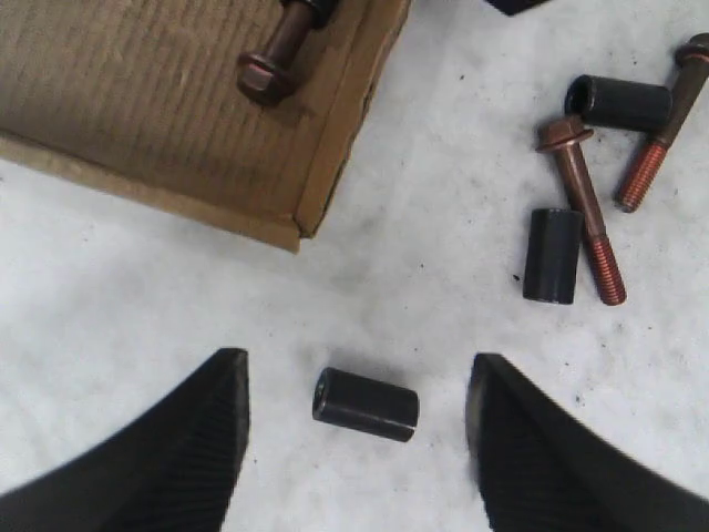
1. Planning a pinch grasp: is the sleeve at (366, 405) narrower than the 4 cm finger gap? Return a boolean.
true
2. how long the sleeve at (366, 405) is? Tell me briefly.
around 3.5 cm
3. what depth is the cardboard box at (133, 110) at
Tell me briefly.
17.4 cm.
4. Next, the distance between the cardboard box at (133, 110) and the sleeve at (366, 405). Tell me briefly.
It comes to 12.0 cm.
